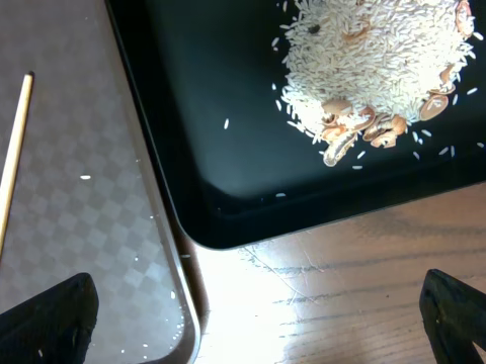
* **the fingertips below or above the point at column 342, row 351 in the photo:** above
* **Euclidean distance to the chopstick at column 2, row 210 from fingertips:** 0.236 metres
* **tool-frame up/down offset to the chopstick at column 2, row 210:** down by 0.049 metres
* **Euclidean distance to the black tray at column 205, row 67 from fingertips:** 0.169 metres
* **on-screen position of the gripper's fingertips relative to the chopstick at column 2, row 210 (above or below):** below
